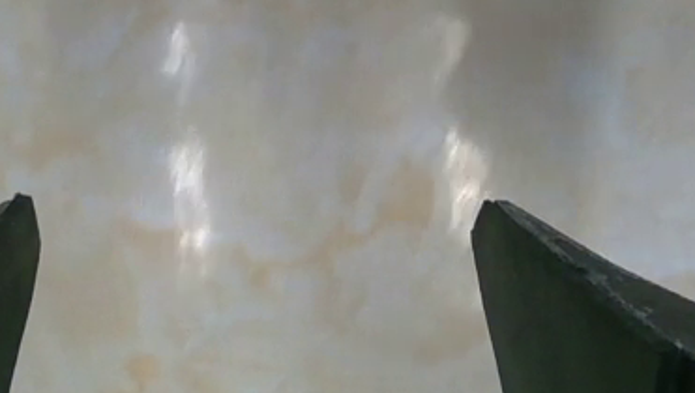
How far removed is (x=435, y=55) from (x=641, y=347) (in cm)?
12.1

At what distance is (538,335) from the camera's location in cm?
12.0

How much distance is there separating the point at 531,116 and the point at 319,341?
3.58 inches

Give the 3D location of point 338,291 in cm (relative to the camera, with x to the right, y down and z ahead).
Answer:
(-0.3, 2.6, 23.3)

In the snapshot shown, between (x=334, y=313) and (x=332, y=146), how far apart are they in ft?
0.17

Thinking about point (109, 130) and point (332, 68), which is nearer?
point (332, 68)

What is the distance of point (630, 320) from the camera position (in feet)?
0.31

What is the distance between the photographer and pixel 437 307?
0.742 ft

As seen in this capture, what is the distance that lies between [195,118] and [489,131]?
8.1 centimetres

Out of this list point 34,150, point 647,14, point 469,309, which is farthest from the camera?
point 34,150

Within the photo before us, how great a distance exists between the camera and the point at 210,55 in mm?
216

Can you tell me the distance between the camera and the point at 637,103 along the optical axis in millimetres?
191

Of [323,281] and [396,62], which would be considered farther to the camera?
[323,281]

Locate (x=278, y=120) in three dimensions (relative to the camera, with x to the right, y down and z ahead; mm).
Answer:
(-19, -21, 218)

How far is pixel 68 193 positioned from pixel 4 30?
5.4cm

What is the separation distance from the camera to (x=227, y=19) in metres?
0.21

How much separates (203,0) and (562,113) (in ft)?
0.32

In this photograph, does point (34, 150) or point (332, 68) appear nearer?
point (332, 68)

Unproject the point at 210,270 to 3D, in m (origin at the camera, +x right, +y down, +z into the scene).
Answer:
(-0.041, 0.022, 0.243)

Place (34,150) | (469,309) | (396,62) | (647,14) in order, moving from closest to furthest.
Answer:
(647,14), (396,62), (469,309), (34,150)

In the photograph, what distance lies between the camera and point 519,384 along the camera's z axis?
130 mm

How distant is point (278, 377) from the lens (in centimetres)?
25.0

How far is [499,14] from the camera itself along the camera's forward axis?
0.627 feet
